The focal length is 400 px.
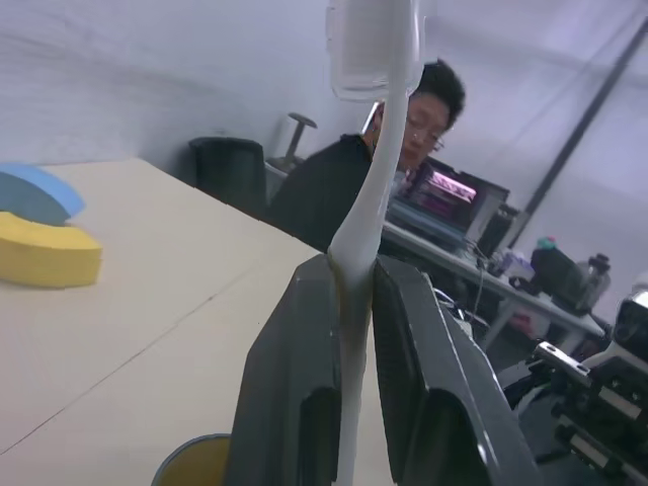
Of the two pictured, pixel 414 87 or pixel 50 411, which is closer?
pixel 414 87

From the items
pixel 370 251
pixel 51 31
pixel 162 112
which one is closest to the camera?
pixel 370 251

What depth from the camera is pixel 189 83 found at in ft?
2.93

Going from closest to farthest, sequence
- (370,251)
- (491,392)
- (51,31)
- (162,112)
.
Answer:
(491,392), (370,251), (51,31), (162,112)

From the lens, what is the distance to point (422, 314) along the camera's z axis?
0.227 ft

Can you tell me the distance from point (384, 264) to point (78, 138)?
32.13 inches

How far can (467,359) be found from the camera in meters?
0.06

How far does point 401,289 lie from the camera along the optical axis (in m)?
0.07

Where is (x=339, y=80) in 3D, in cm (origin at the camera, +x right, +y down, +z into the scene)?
(0.4, -4.4, 10.7)

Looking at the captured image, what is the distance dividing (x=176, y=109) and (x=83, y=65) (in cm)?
24.8

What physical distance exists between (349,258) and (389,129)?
0.03 m

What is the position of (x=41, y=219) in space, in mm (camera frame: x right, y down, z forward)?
(-322, -29, 451)

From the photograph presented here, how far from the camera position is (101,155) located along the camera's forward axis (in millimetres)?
790

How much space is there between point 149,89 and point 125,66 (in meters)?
0.08

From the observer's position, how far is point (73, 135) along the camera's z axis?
0.71 m

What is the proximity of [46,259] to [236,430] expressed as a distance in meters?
0.44

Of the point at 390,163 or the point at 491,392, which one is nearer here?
the point at 491,392

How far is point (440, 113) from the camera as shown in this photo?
35.82 inches

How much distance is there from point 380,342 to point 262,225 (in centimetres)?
75.3

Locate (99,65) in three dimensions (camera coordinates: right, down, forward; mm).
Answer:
(-391, -313, 691)

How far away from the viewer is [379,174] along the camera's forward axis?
0.09 meters

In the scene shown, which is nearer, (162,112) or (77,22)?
(77,22)

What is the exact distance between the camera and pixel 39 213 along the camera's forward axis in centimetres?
45.2
